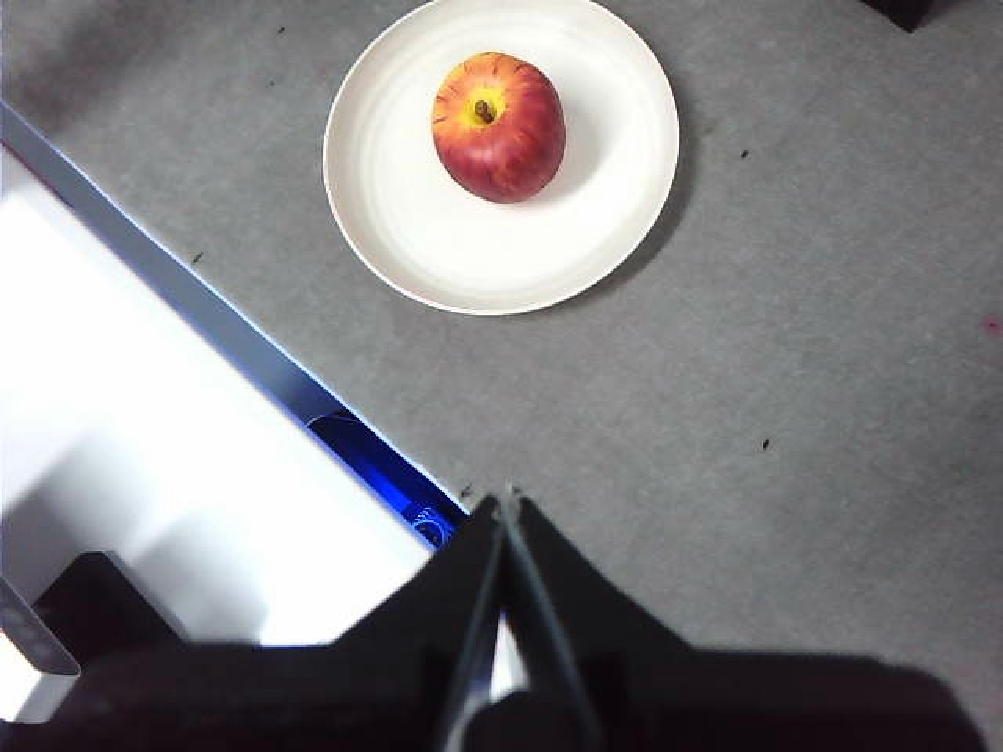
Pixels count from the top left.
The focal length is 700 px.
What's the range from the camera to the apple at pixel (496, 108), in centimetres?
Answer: 36.0cm
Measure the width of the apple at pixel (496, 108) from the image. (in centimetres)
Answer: 7.4cm
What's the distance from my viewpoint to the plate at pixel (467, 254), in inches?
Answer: 16.0in
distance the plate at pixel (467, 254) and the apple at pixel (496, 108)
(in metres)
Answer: 0.083m
